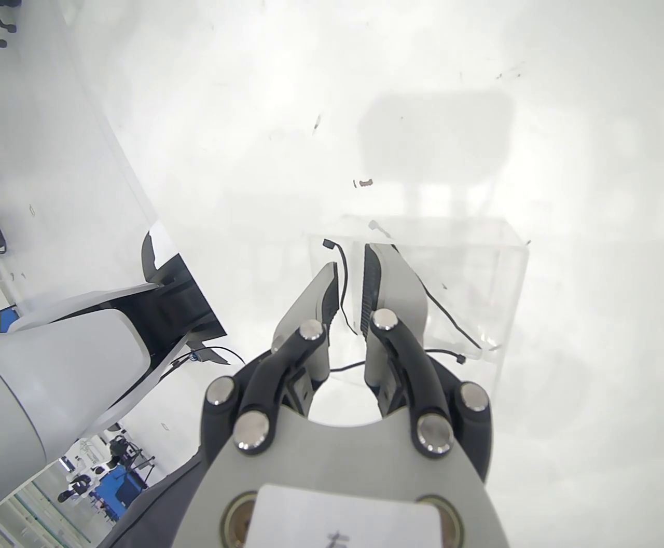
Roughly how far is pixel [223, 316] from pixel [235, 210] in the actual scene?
12 centimeters.

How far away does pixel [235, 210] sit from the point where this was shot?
19 centimeters.

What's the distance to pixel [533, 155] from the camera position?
11 centimeters.

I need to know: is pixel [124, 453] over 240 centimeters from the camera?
Yes.

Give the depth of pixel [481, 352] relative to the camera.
15 centimeters.

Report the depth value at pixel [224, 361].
95 centimeters.

